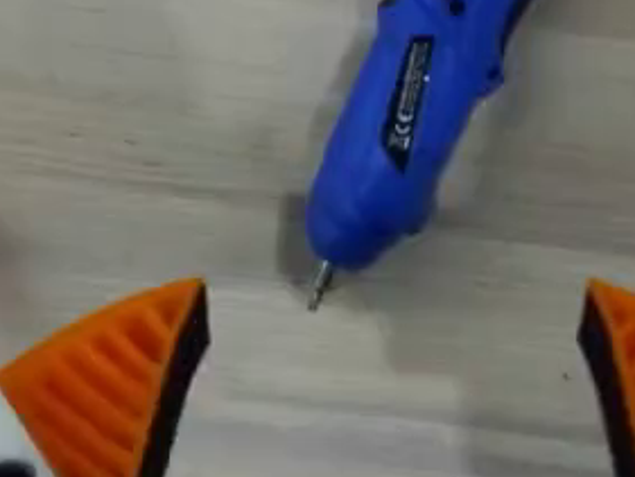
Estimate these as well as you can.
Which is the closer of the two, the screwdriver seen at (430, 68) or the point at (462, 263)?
the screwdriver seen at (430, 68)
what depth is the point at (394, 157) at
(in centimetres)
31.3 cm
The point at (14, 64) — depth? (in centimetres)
37.3 cm
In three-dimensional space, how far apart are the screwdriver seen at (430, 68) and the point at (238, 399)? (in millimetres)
174 mm
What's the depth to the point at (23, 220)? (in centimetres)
37.9 cm
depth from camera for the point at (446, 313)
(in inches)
14.5 in
